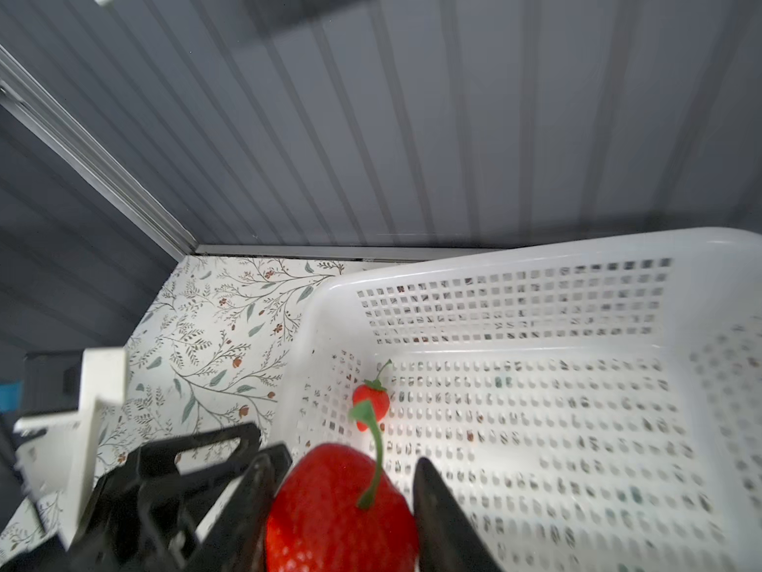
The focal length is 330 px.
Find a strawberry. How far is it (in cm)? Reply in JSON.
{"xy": [340, 538], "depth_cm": 7.0}
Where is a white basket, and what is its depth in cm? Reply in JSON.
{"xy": [604, 381], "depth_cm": 28.9}
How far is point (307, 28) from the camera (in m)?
0.296
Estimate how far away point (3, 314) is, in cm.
48.4
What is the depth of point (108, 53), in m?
0.389
